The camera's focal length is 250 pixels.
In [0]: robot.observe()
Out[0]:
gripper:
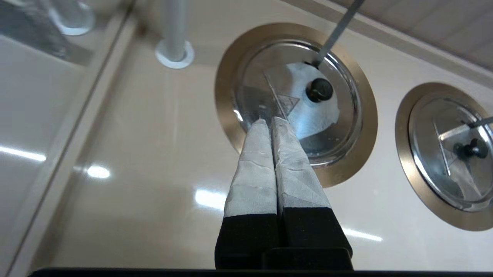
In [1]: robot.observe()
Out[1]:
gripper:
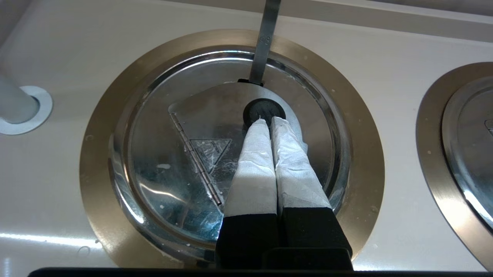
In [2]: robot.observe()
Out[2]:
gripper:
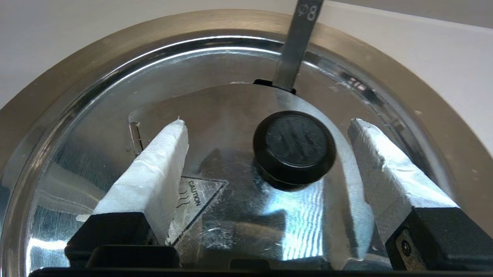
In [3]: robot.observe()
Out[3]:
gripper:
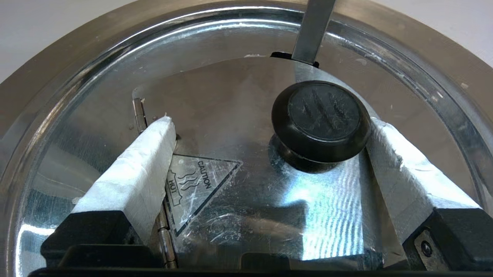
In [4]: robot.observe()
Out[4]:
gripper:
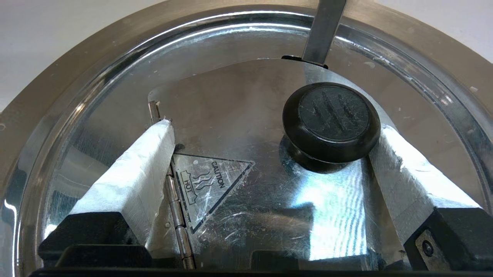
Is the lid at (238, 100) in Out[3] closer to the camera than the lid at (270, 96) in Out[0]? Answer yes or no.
Yes
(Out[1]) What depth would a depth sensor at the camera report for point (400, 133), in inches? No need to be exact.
11 inches
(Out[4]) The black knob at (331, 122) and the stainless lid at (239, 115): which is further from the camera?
The stainless lid
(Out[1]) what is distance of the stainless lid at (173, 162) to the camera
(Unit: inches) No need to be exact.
9 inches
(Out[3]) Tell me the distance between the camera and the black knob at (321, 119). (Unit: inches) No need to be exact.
4 inches
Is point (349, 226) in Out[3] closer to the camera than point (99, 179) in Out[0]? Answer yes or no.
Yes
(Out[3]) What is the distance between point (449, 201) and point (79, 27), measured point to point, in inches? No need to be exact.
9 inches
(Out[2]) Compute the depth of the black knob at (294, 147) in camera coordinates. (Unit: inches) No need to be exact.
5 inches
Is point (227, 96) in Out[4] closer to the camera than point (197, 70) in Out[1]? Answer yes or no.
Yes
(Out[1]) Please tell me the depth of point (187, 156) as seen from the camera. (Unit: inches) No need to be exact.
10 inches
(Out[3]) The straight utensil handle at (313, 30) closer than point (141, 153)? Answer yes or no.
No
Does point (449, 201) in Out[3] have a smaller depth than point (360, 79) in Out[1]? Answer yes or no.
Yes
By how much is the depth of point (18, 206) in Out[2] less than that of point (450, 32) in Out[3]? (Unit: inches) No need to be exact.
2 inches
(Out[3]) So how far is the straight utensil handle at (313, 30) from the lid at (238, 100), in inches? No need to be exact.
2 inches
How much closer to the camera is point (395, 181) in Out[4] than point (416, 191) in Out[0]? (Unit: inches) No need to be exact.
14 inches
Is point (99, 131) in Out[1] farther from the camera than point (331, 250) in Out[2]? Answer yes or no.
Yes
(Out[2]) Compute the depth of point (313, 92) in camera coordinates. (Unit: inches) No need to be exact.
7 inches
